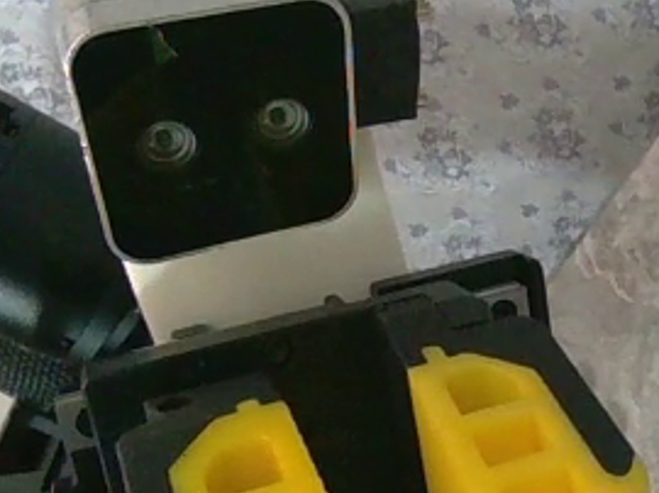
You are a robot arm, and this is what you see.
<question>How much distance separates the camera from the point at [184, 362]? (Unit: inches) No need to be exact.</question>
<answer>Approx. 7 in</answer>
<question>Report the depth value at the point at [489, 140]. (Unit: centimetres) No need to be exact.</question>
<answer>Approx. 69 cm</answer>
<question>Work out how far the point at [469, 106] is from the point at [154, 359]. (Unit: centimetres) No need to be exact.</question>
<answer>Approx. 55 cm</answer>
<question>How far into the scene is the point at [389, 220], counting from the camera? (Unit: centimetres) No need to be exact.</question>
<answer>Approx. 19 cm</answer>
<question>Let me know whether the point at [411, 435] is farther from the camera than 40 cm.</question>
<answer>No</answer>
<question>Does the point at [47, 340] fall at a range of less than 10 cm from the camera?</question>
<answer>No</answer>
